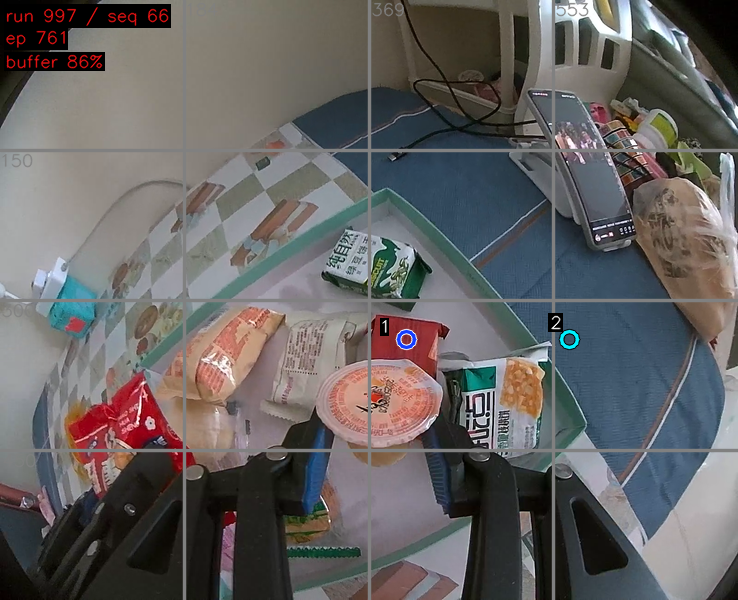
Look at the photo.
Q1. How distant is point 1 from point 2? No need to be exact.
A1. Straight line: 13 cm.

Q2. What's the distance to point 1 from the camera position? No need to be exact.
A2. Somewhere near 17 cm.

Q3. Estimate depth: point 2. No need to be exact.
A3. Looks like 17 cm.

